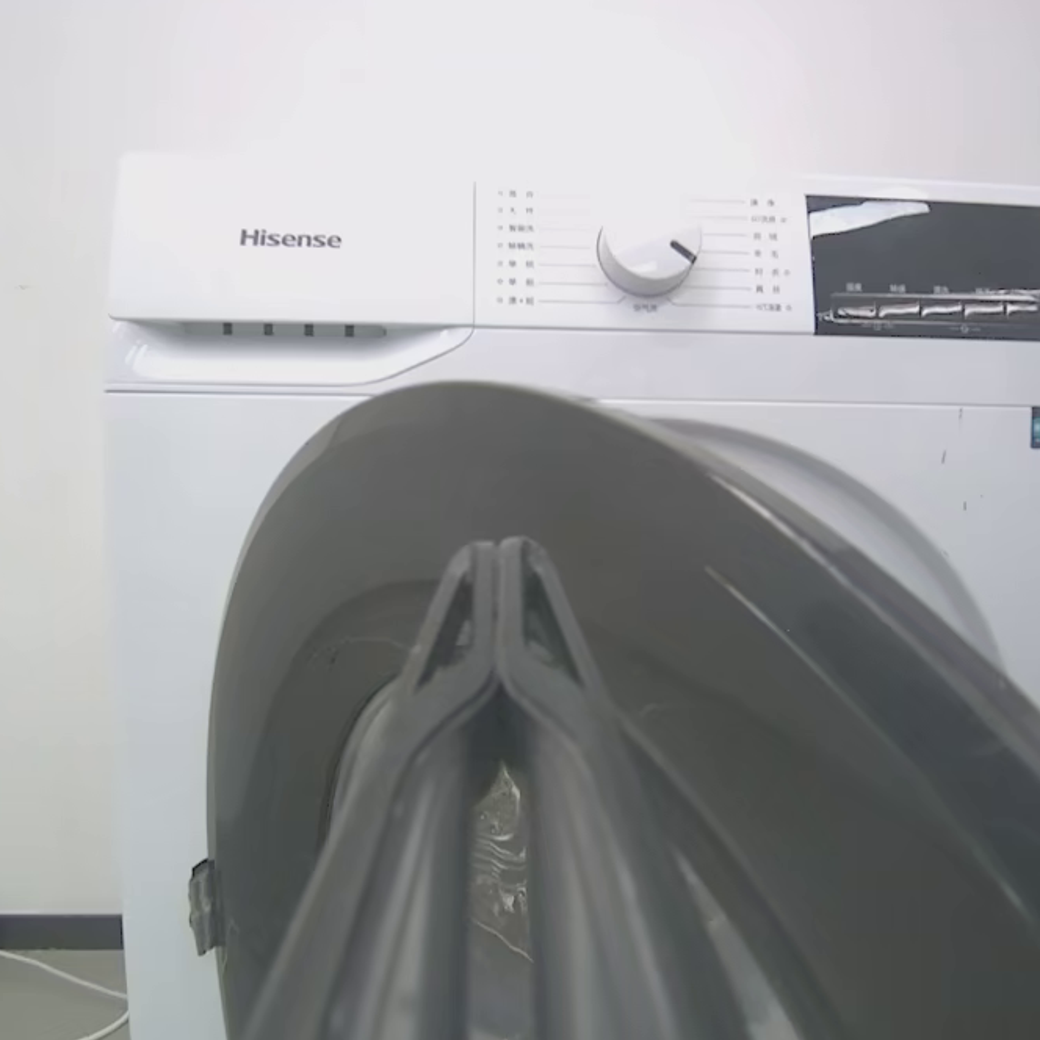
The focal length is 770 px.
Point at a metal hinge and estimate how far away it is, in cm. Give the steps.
Position in the image: (202, 887)
Endpoints: (200, 864), (208, 951)
Size in the image = sqrt((208 - 200)^2 + (951 - 864)^2) = 87 px
Physical size: about 4.8 cm
Distance from the camera = focal length * physical size / size in the image = 770 * 4.8 / 87 = 42.5 cm
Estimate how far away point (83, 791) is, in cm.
103.2
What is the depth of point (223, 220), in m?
0.43
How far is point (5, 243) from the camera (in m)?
0.95
